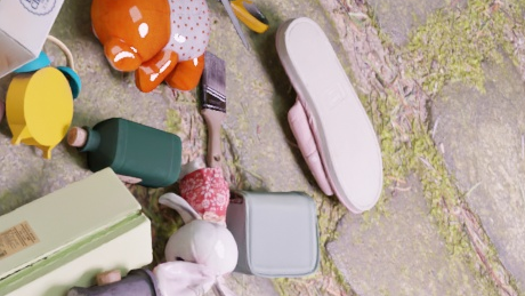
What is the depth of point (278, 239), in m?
1.239
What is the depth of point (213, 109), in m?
1.297
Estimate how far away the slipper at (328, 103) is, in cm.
138.7
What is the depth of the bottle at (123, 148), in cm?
117.6
